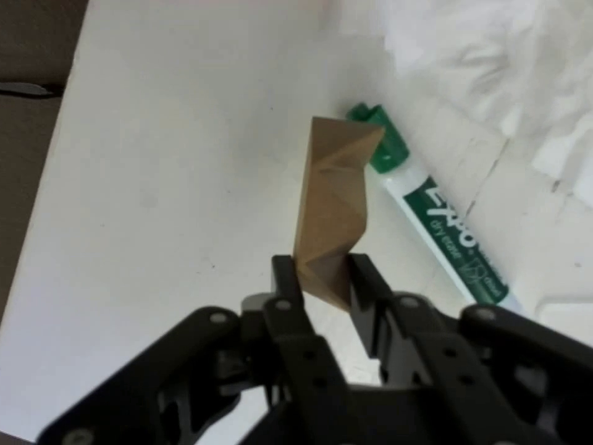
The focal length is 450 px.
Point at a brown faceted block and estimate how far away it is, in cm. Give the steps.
Position in the image: (335, 192)
Edge pixels: (316, 297), (348, 121)
Apparent size = √((348 − 316)² + (297 − 121)²) = 179 px
Physical size ≈ 6.2 cm
Distance = focal length × physical size / apparent size = 450 × 6.2 / 179 = 15.6 cm
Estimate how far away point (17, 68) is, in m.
1.148
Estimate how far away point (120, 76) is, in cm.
18.8
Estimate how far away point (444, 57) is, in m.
0.178
